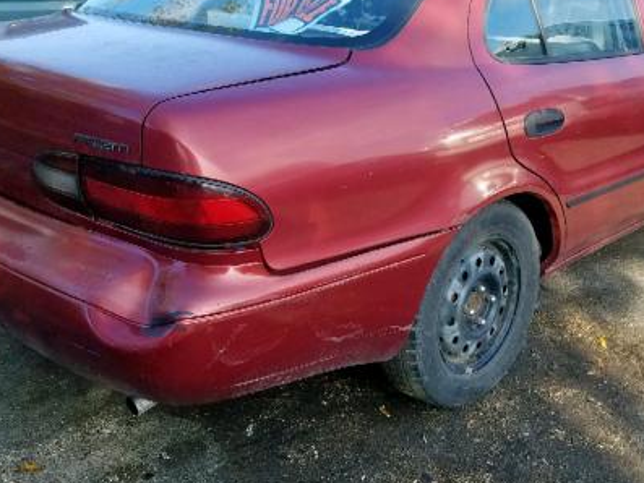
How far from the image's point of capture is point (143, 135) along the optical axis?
1.94 m

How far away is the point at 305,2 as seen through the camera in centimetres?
259

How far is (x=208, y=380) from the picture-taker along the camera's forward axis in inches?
81.4

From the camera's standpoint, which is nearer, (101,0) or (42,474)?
(42,474)

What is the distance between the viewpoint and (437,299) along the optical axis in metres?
2.52

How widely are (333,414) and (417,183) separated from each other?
0.87 m

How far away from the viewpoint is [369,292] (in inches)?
89.3

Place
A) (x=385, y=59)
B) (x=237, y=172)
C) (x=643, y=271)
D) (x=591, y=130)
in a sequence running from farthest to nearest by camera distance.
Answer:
(x=643, y=271)
(x=591, y=130)
(x=385, y=59)
(x=237, y=172)

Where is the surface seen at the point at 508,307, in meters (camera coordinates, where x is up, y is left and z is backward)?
(-0.22, -0.63, -2.88)

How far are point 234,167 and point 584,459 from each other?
1.40 metres

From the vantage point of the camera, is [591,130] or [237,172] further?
[591,130]

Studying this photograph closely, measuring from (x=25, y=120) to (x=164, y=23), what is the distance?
0.64 m

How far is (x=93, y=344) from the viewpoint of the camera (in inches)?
81.5

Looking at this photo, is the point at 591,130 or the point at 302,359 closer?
the point at 302,359

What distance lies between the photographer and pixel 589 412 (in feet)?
9.09

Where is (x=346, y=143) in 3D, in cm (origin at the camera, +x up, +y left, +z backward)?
(24, -6, -213)

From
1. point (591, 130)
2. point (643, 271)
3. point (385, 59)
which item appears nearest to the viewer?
point (385, 59)

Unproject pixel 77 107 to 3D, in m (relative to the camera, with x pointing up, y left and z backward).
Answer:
(0.32, 0.58, -2.06)

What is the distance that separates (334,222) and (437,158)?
0.38 m

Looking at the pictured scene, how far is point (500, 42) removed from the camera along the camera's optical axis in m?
2.59

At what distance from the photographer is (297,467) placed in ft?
8.21

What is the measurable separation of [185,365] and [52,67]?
846 millimetres

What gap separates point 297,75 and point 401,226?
48cm
